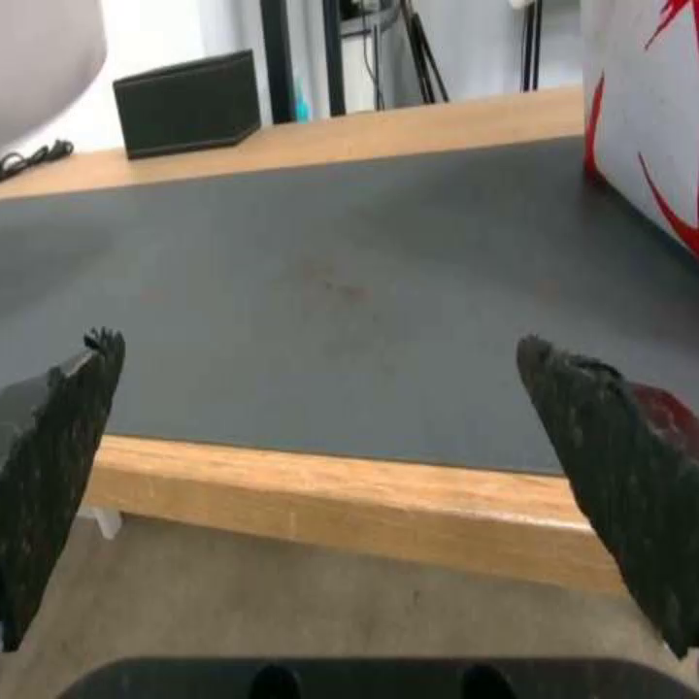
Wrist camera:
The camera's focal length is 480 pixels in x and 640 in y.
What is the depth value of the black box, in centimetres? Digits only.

73.3

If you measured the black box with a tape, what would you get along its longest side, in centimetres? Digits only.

22.4

